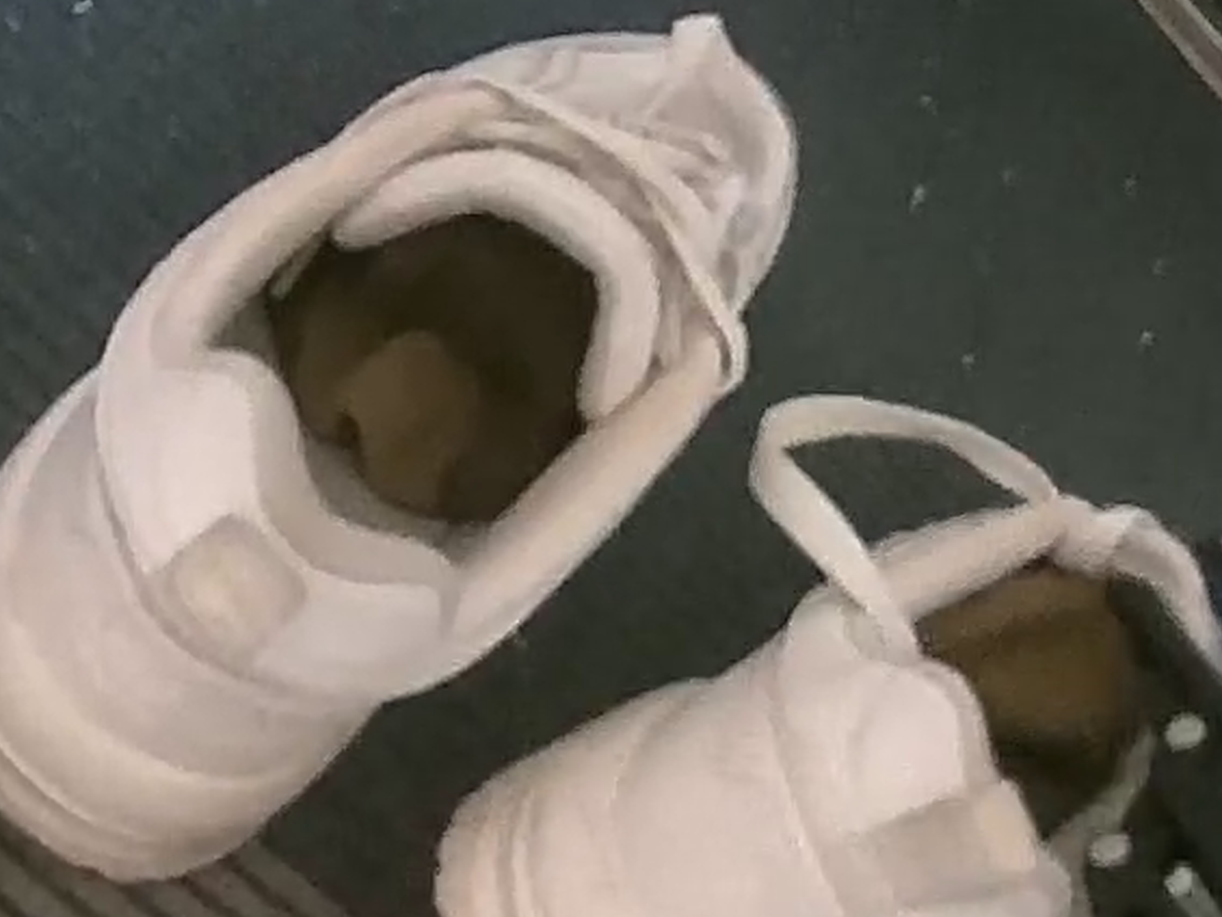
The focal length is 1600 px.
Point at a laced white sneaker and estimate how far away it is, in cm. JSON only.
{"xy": [178, 606], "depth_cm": 23.9}
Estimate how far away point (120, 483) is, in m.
0.25
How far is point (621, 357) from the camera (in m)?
0.30
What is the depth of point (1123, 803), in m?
0.24
